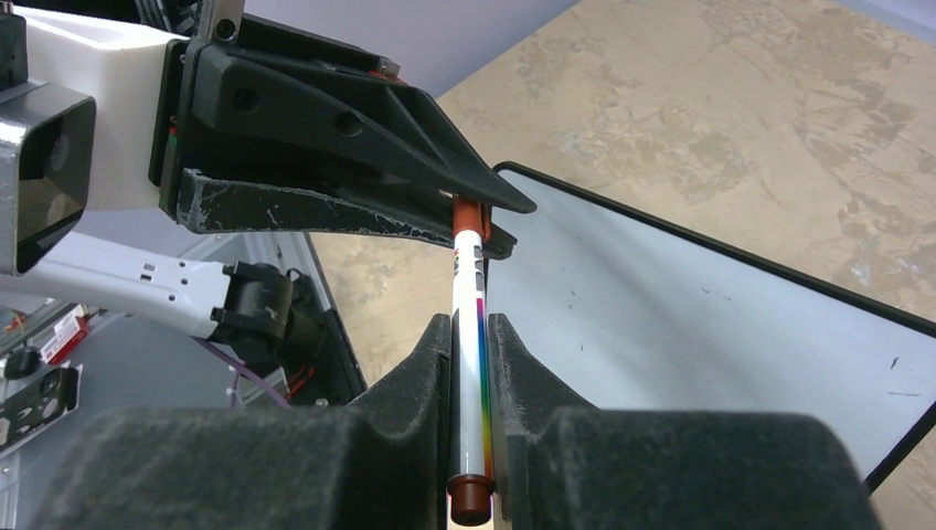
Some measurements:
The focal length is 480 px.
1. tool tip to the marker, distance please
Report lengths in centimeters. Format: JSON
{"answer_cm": 6.0}
